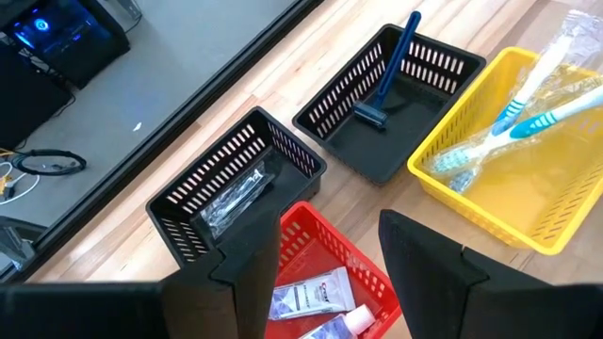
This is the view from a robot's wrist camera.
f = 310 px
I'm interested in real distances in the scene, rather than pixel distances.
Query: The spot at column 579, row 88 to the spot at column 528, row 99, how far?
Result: 1.3 in
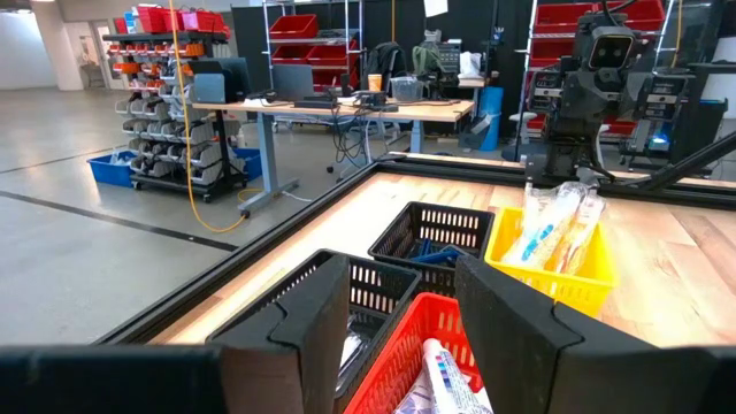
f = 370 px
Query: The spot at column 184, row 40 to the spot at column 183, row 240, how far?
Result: 54.4 in
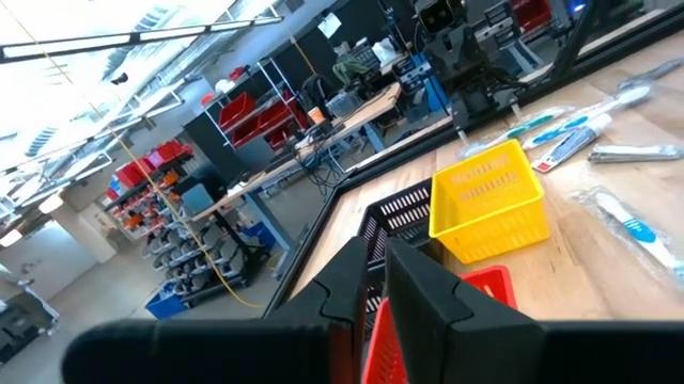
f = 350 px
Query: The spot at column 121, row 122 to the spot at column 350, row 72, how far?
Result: 121.9 in
